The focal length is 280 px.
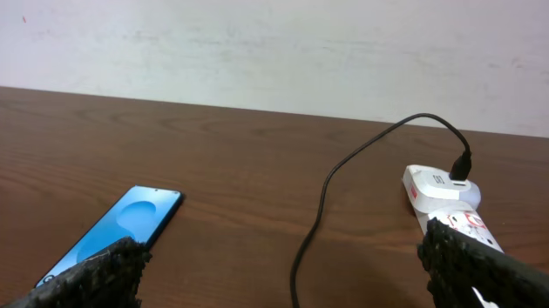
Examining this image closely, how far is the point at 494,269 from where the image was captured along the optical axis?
0.213ft

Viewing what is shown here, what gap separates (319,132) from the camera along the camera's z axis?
0.542 meters

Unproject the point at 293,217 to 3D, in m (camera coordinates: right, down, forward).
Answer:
(0.023, 0.078, 0.345)

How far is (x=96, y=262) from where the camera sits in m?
0.074

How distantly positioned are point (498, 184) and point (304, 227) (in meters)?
0.308

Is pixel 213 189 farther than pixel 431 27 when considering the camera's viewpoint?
No

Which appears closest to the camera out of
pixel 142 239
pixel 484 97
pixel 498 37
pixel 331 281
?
pixel 331 281

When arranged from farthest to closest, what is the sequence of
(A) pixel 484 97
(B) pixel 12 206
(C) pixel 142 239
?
(A) pixel 484 97
(B) pixel 12 206
(C) pixel 142 239

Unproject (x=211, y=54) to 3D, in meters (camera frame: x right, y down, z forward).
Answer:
(-0.130, -0.205, 0.580)

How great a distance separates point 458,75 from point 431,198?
323 mm

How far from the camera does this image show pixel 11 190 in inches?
14.53

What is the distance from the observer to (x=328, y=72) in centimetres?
55.2

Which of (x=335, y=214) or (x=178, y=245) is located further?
(x=335, y=214)

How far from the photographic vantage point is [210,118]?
0.582m

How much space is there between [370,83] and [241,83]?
0.261m

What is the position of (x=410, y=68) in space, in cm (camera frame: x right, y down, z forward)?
(25.0, -15.8, 52.1)

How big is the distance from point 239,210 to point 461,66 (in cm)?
46.8

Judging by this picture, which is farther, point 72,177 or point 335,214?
point 72,177

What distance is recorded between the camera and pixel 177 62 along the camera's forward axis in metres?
0.605

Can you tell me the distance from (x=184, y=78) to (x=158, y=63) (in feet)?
0.215

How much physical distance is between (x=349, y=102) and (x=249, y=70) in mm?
213

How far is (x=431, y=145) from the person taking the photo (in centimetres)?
51.2

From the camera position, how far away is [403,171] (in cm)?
43.8
